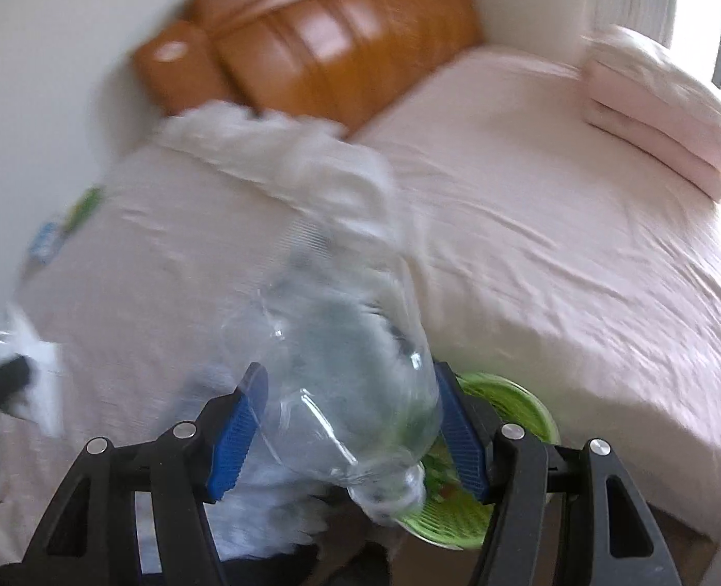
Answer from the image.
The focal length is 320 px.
Tell me the distance from the viewpoint to the green basket. Roughly 0.452 m
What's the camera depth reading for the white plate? No white plate in this image
Does the gap between the lens and point 372,160 exceed 0.36 m? No
